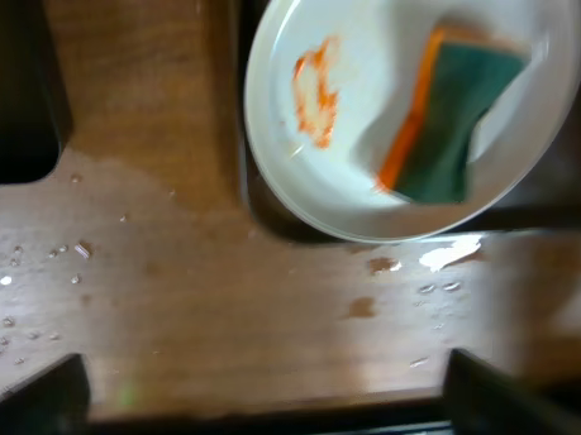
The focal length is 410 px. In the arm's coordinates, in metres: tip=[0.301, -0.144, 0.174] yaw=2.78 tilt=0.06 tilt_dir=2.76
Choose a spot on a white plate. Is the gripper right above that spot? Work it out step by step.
White plate: at (320, 181)
Spot straight below the gripper: (251, 154)
Error right in the picture: about 0.045 m
Error up in the picture: about -0.018 m
Picture right, in the arm's axes = (cos(yaw), sin(yaw)) = (cos(2.78), sin(2.78)) = (-0.935, 0.354)
Picture up, in the arm's axes = (-sin(yaw), cos(yaw)) = (-0.354, -0.935)
Move = error right * picture right + error up * picture up = 0.045 * (-0.935, 0.354) + (-0.018) * (-0.354, -0.935) = (-0.036, 0.033) m
New position = tip + move = (0.301, -0.144) + (-0.036, 0.033) = (0.265, -0.111) m
Length of the move = sqrt((-0.036)^2 + 0.033^2) = 0.049 m
Lined up (within 0.02 m)? 0.049 >= 0.02, so no
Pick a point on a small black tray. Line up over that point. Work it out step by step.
Small black tray: at (556, 201)
Spot straight below the gripper: (251, 154)
Error right in the picture: about 0.219 m
Error up in the picture: about -0.038 m
Picture right, in the arm's axes = (cos(yaw), sin(yaw)) = (cos(2.78), sin(2.78)) = (-0.935, 0.354)
Picture up, in the arm's axes = (-sin(yaw), cos(yaw)) = (-0.354, -0.935)
Move = error right * picture right + error up * picture up = 0.219 * (-0.935, 0.354) + (-0.038) * (-0.354, -0.935) = (-0.191, 0.113) m
New position = tip + move = (0.301, -0.144) + (-0.191, 0.113) = (0.110, -0.031) m
Length of the move = sqrt((-0.191)^2 + 0.113^2) = 0.222 m
Lined up before moving (within 0.02 m)? 0.222 >= 0.02, so no
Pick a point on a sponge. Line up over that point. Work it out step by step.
Sponge: at (472, 65)
Spot straight below the gripper: (251, 154)
Error right in the picture: about 0.113 m
Error up in the picture: about 0.057 m
Picture right, in the arm's axes = (cos(yaw), sin(yaw)) = (cos(2.78), sin(2.78)) = (-0.935, 0.354)
Picture up, in the arm's axes = (-sin(yaw), cos(yaw)) = (-0.354, -0.935)
Move = error right * picture right + error up * picture up = 0.113 * (-0.935, 0.354) + 0.057 * (-0.354, -0.935) = (-0.126, -0.013) m
New position = tip + move = (0.301, -0.144) + (-0.126, -0.013) = (0.175, -0.157) m
Length of the move = sqrt((-0.126)^2 + (-0.013)^2) = 0.127 m
Lined up before moving (within 0.02 m)? 0.127 >= 0.02, so no
